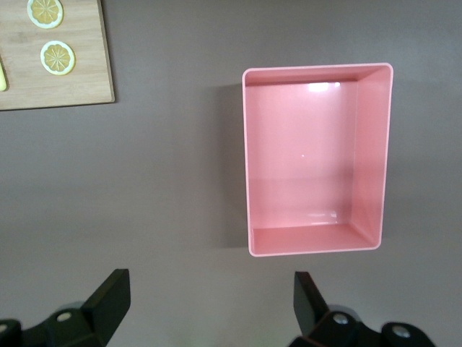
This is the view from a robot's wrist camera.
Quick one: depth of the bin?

50.1 centimeters

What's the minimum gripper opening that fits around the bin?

25.3 centimeters

